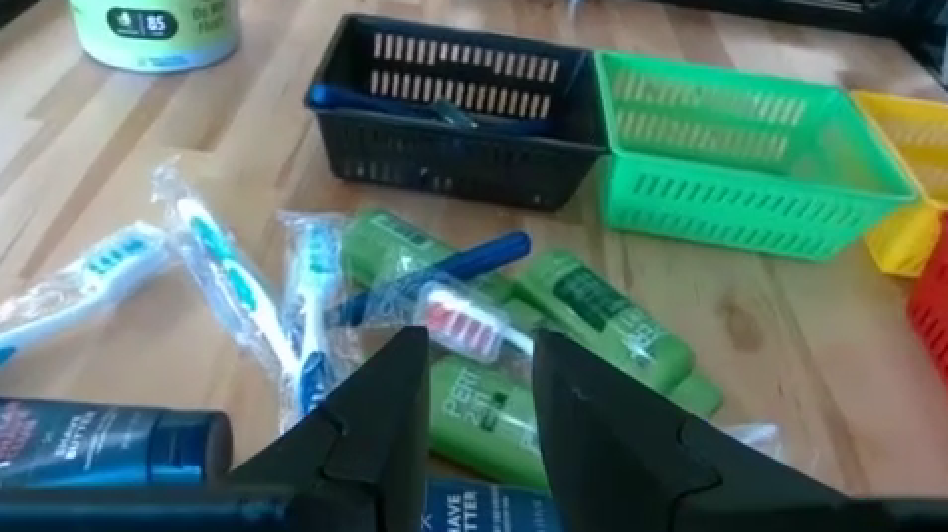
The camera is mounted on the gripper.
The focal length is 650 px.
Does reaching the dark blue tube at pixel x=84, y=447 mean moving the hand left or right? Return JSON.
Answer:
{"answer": "left"}
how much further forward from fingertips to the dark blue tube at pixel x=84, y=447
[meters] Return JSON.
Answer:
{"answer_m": 0.081}
